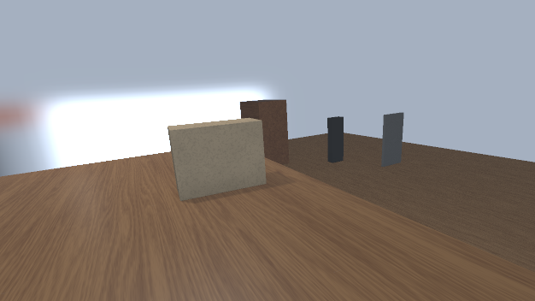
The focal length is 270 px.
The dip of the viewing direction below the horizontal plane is 12°.
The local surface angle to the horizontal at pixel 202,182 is 90°.
